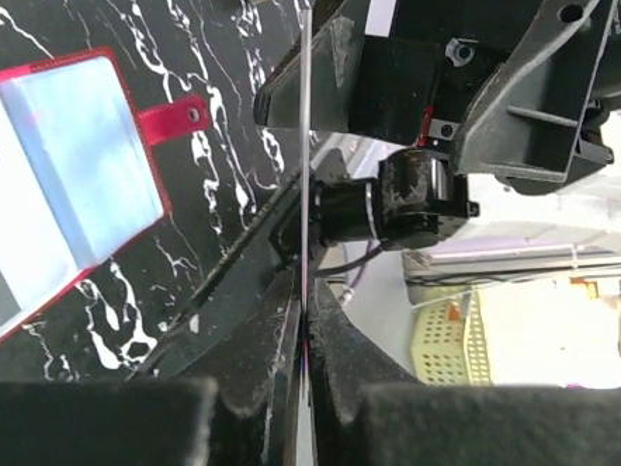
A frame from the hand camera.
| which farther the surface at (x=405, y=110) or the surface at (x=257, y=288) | The surface at (x=257, y=288). |
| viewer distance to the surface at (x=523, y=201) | 0.484 m. |
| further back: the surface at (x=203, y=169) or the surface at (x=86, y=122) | The surface at (x=203, y=169). |
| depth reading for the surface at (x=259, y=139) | 0.469 m. |
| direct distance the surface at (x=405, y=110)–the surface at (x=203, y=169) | 0.176 m. |
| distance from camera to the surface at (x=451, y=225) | 0.481 m. |
